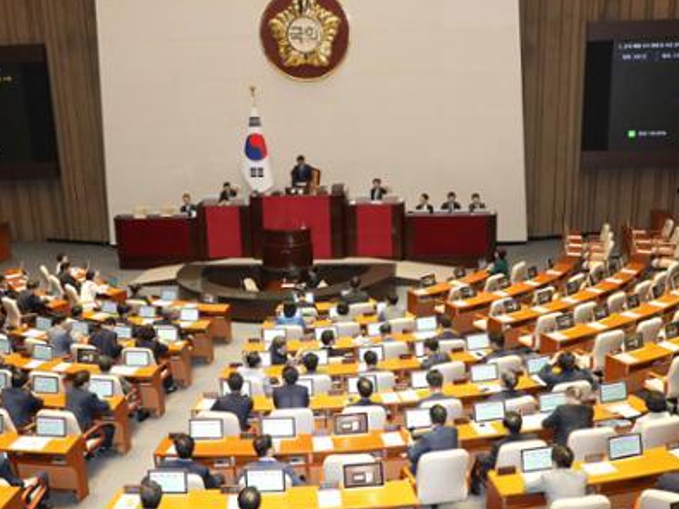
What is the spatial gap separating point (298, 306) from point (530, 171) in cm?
985

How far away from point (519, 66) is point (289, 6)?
5829 mm

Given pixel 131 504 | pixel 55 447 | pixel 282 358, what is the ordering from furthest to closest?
pixel 282 358, pixel 55 447, pixel 131 504

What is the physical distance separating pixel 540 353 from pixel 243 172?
11.1 m

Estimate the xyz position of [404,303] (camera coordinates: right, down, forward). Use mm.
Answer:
(1358, 1024, 17138)

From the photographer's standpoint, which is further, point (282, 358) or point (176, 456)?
point (282, 358)

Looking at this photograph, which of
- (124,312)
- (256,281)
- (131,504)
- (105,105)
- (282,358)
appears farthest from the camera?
(105,105)

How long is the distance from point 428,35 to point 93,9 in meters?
8.75

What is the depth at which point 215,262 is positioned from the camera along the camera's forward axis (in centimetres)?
1955

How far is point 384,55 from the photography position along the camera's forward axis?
20.6 m

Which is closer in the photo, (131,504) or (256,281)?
(131,504)

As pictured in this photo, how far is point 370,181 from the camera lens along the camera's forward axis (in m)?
21.3

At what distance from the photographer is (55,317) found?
554 inches

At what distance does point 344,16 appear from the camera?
66.8ft

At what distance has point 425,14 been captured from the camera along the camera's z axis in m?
20.3

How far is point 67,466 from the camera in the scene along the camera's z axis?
29.1 feet

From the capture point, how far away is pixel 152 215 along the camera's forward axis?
19.9 metres

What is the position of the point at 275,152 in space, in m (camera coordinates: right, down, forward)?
(-1.65, -2.64, 21.29)

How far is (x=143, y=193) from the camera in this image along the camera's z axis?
2156 cm

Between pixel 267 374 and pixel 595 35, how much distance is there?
13606 mm

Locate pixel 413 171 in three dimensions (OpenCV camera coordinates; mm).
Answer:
(1887, -2130, 21183)

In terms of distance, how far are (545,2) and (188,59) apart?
358 inches

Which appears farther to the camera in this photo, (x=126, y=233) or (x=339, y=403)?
(x=126, y=233)
